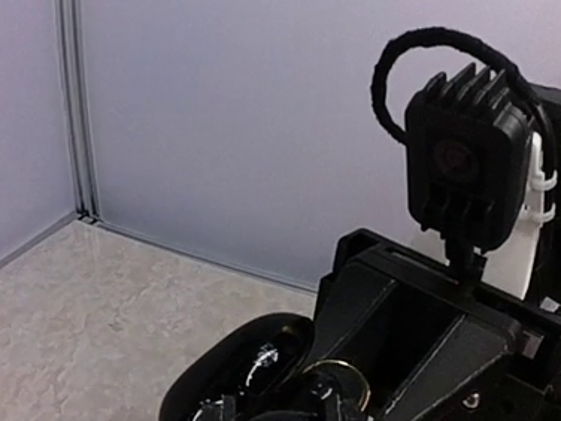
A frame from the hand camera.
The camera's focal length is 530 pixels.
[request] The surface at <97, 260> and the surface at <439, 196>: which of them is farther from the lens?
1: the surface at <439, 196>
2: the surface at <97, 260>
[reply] 2
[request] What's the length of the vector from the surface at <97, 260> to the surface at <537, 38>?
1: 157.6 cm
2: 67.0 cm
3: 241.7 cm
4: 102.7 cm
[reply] 2
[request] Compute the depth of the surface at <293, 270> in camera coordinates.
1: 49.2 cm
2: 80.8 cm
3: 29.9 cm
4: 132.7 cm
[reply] 2
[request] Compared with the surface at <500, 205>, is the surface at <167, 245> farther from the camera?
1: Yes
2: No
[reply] 1
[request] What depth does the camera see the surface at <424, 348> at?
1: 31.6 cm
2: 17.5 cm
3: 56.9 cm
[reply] 2
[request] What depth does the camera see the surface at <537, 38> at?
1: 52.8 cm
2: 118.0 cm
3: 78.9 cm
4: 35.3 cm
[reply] 1
